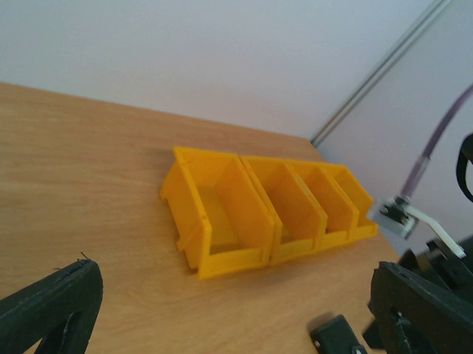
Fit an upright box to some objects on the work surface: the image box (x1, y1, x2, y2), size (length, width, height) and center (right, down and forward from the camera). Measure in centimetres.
1. yellow plastic bin: [160, 147, 275, 279]; [17.5, 11.7, 7.8]; [-3.1, 5.3, 42.3] cm

